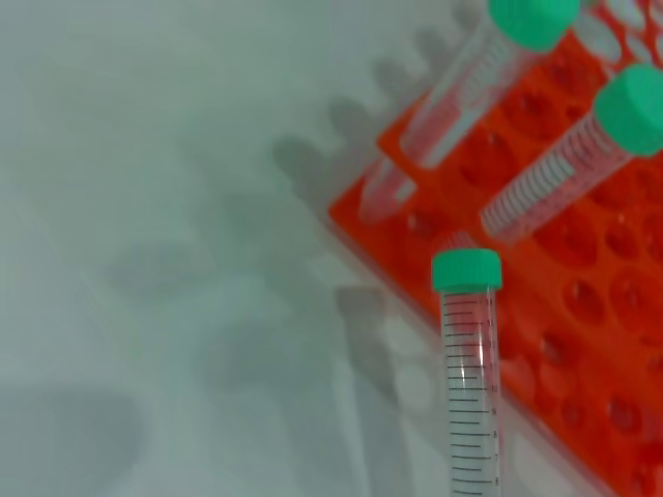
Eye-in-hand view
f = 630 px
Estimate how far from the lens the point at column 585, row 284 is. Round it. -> 0.21 meters from the camera.
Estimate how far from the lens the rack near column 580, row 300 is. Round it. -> 0.21 meters from the camera.
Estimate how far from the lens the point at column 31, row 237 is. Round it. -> 0.20 meters from the camera.
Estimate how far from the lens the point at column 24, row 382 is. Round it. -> 0.18 meters from the camera.
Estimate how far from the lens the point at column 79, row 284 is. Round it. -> 0.20 meters from the camera.
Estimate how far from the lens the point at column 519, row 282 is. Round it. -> 0.20 meters from the camera.
